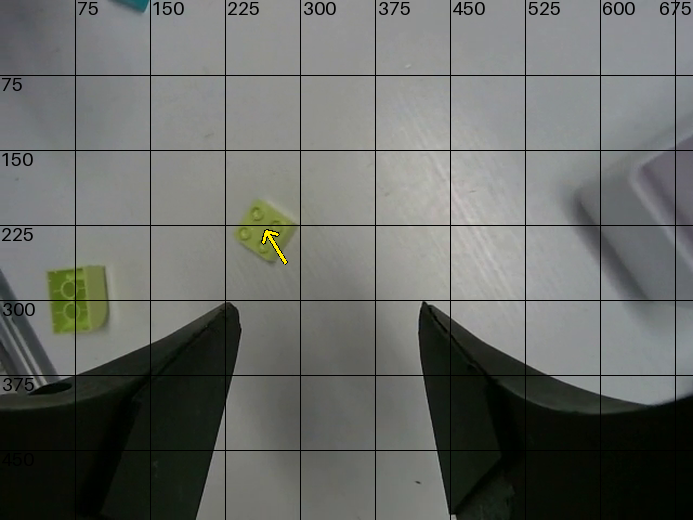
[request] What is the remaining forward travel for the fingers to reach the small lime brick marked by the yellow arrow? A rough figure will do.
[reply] 12 centimetres more.
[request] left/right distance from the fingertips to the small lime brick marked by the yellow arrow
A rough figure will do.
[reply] Approximately 5 centimetres to the left.
